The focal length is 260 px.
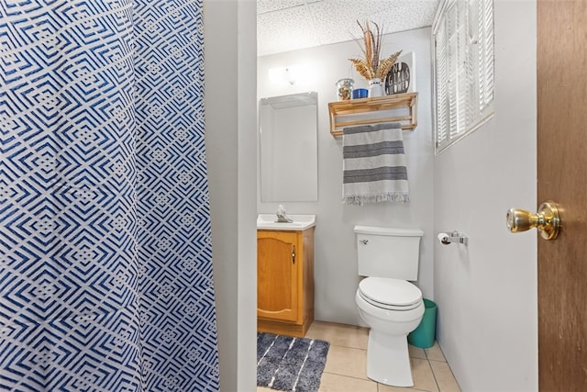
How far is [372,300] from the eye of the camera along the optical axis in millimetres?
1539

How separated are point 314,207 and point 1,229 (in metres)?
2.10

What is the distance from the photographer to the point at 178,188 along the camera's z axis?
0.59 metres

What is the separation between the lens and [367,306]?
5.10 feet

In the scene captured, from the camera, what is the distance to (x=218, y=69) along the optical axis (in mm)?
691

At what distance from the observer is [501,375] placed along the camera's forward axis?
0.96 metres

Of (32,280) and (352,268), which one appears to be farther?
(352,268)

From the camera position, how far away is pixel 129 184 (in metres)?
0.43

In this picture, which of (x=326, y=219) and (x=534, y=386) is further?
(x=326, y=219)

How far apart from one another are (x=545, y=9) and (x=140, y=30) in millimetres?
790

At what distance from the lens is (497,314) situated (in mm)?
1000

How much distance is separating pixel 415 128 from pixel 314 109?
86cm

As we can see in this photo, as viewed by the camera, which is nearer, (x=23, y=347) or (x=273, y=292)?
(x=23, y=347)

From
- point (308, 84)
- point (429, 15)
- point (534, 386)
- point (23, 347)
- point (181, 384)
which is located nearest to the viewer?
point (23, 347)

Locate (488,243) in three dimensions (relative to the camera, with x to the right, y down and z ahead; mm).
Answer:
(798, 195, 1077)

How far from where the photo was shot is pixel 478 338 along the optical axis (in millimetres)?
1179

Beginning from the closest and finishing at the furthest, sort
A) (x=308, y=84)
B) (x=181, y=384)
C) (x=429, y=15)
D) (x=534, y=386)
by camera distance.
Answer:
1. (x=181, y=384)
2. (x=534, y=386)
3. (x=429, y=15)
4. (x=308, y=84)

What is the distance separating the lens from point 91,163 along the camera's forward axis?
39 cm

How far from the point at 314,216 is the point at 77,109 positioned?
2035mm

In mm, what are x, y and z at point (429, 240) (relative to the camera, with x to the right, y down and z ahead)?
(1065, 351, 2057)

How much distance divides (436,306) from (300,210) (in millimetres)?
1270

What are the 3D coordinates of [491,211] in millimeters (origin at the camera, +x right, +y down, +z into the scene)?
(800, 63, 1064)

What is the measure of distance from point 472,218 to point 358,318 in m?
1.33
